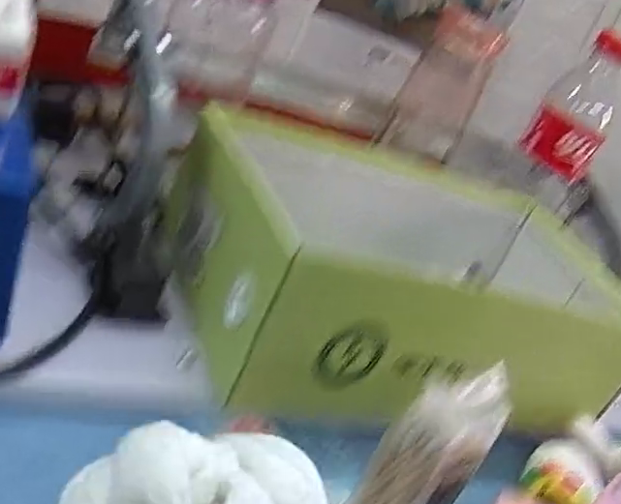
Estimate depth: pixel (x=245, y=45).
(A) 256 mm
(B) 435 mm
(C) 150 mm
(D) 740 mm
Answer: (B) 435 mm
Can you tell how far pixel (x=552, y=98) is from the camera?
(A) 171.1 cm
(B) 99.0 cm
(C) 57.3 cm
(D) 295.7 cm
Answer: (C) 57.3 cm
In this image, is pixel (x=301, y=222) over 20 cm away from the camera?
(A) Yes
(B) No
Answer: (A) Yes
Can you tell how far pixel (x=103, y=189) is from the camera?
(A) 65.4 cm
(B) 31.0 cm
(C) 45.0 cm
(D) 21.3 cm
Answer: (C) 45.0 cm
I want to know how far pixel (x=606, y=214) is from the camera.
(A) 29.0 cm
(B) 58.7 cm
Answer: (B) 58.7 cm
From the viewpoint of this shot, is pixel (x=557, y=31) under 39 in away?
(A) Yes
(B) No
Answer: (A) Yes
